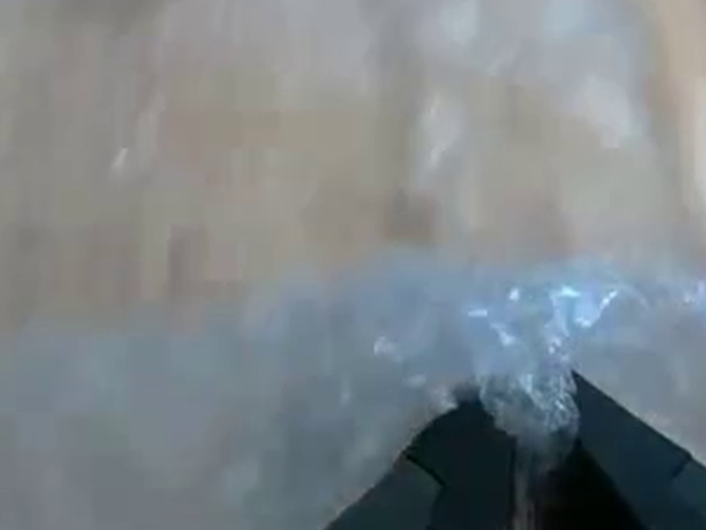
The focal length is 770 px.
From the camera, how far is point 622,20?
0.782 feet

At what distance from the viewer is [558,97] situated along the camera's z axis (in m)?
0.22

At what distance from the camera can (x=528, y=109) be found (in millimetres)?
216

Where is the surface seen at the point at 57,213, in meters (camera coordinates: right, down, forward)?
(-0.063, -0.011, 0.176)

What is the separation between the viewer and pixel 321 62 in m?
0.21

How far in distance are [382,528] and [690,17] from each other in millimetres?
239

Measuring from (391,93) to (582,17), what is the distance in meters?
0.07

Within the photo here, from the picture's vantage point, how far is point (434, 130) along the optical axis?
0.679 ft

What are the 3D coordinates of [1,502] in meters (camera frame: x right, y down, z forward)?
(-0.063, 0.043, 0.149)

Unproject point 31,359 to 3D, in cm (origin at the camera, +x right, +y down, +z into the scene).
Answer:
(-6.3, 1.9, 16.1)

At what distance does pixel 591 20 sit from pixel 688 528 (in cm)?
21.1

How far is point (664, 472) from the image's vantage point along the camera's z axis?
0.07 m

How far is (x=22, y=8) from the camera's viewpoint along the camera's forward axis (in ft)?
0.64

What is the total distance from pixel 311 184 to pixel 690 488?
0.14 m

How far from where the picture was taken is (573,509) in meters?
0.08

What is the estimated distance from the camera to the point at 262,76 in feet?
0.66

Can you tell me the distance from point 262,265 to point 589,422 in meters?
0.11

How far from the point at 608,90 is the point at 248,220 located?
4.63 inches
